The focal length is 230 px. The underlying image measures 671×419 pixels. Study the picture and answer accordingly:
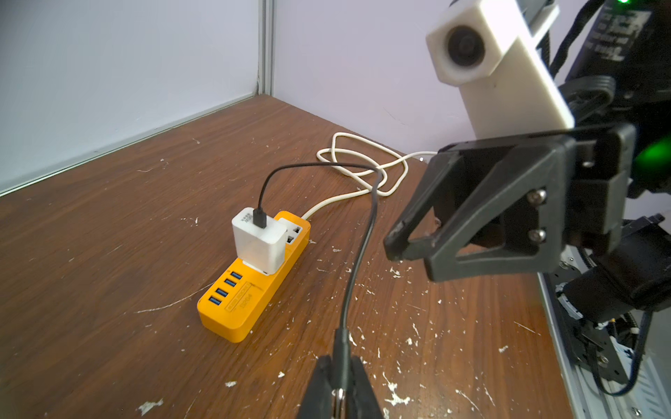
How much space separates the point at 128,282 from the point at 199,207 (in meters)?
0.122

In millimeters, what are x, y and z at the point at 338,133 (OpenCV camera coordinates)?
(7, -222, 592)

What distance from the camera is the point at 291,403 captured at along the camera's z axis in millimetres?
213

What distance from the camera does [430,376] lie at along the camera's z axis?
256mm

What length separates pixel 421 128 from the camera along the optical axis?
572 mm

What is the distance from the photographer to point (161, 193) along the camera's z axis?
0.342 m

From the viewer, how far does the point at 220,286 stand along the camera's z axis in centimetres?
23.7

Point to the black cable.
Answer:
[362,246]

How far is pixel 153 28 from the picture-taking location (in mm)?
378

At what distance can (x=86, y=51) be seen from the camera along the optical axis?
1.043 feet

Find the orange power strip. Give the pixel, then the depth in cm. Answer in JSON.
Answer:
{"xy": [250, 295], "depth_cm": 23.7}

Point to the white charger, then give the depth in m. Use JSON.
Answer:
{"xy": [259, 243], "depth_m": 0.231}

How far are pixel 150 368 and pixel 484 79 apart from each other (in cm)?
32.2

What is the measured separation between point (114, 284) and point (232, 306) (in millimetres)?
135

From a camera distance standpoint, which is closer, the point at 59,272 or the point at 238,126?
the point at 59,272

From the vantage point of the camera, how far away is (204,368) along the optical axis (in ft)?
0.707

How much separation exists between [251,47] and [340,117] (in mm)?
267

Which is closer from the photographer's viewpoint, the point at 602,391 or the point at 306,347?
the point at 306,347

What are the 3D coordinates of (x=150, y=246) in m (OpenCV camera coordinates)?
(-0.224, 0.021, 0.283)

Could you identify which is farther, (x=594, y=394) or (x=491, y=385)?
(x=594, y=394)
